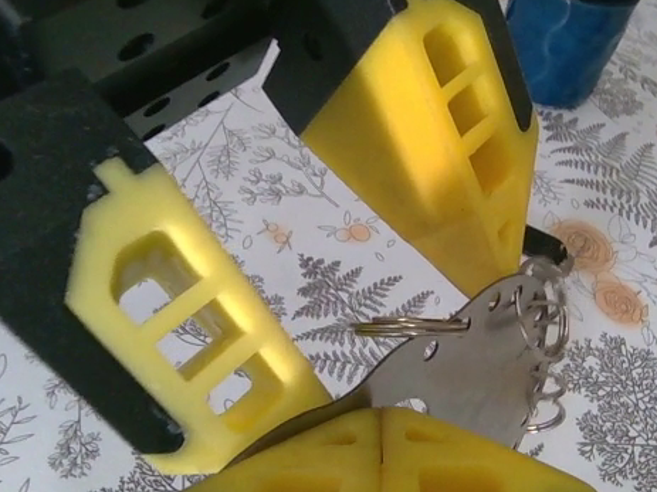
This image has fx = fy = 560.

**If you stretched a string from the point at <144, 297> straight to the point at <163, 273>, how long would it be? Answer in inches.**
7.4in.

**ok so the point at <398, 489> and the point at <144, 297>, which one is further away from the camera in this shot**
The point at <144, 297>.

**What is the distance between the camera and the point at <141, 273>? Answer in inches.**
3.5in.

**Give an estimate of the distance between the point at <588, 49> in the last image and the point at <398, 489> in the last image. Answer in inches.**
15.0in.

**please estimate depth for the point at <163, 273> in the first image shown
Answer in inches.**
3.5in.

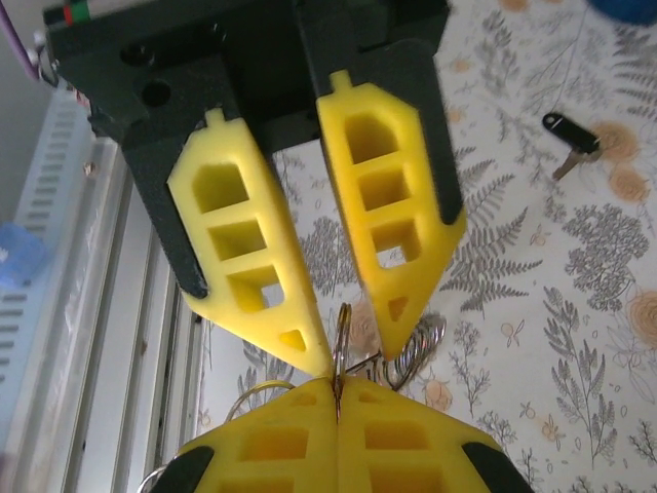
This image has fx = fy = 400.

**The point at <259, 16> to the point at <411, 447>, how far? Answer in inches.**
3.6in.

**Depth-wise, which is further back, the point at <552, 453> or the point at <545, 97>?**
The point at <545, 97>.

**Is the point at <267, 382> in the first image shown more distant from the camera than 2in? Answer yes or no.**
Yes.

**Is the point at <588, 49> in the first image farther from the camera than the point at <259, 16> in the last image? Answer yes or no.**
Yes.

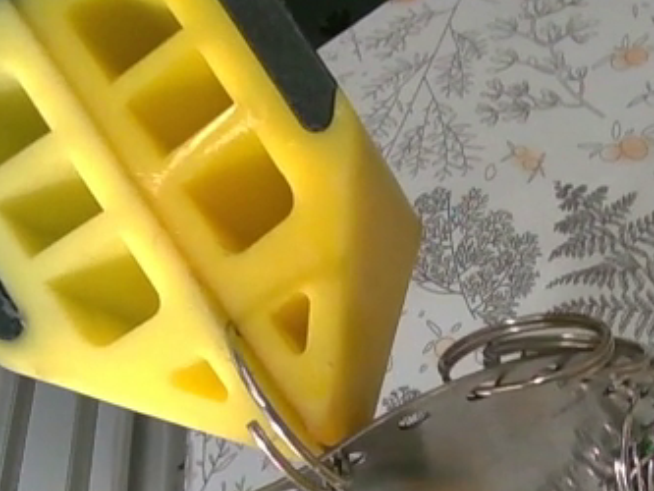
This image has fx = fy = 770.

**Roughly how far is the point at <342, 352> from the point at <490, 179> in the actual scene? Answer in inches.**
10.0in.

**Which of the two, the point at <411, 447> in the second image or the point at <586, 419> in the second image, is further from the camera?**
The point at <586, 419> in the second image.

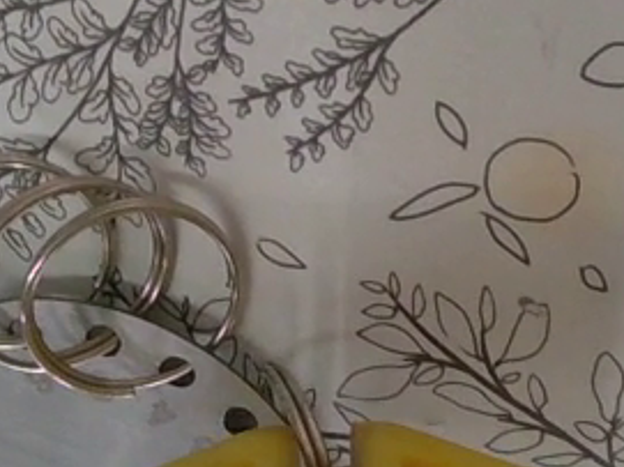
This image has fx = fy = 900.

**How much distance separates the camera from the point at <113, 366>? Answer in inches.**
4.3in.

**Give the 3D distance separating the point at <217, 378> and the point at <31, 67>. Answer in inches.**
1.6in.

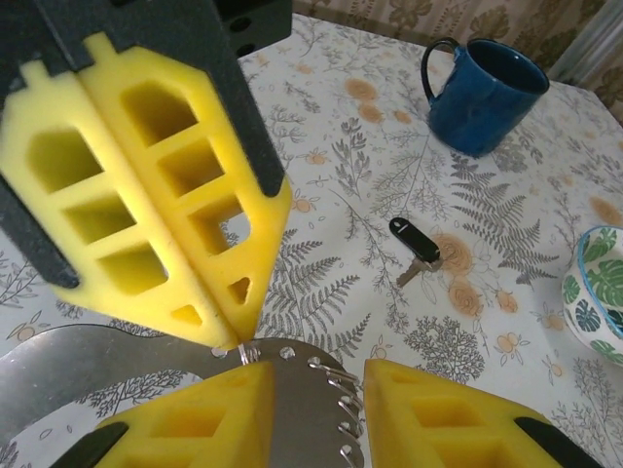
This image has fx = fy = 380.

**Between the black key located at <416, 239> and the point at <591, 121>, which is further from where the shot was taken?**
The point at <591, 121>.

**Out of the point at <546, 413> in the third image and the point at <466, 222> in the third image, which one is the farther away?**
The point at <466, 222> in the third image.

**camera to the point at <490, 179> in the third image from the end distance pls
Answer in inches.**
12.9in.

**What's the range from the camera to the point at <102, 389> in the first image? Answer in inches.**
2.9in.

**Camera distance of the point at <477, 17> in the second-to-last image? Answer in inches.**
3.2in.

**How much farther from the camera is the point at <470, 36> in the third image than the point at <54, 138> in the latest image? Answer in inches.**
12.6in.

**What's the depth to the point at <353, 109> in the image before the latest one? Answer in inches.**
3.5in.

